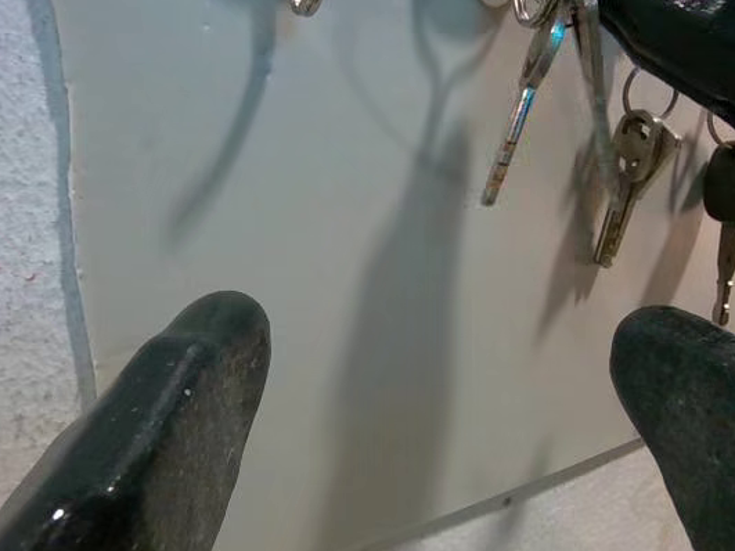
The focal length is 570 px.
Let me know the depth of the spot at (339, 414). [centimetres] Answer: 16.9 centimetres.
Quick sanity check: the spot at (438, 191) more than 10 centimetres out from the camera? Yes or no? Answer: Yes.
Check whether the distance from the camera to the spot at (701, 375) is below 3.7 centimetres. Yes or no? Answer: No.
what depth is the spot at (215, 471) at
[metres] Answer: 0.077 metres.
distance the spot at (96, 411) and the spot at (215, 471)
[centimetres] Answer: 1.9 centimetres.
